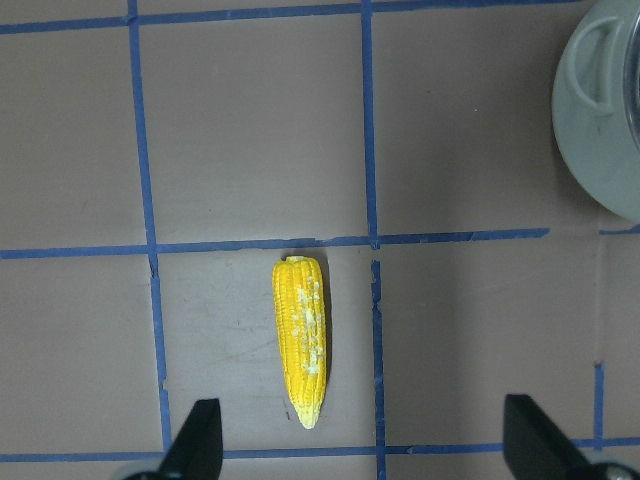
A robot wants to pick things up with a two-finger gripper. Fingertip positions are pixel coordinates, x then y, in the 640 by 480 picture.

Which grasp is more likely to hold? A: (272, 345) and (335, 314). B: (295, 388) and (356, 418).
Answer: A

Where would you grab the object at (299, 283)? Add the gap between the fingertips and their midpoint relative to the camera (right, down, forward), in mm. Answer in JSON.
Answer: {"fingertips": [[271, 343], [336, 339]], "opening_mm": 70, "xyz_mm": [-20, 106, 493]}

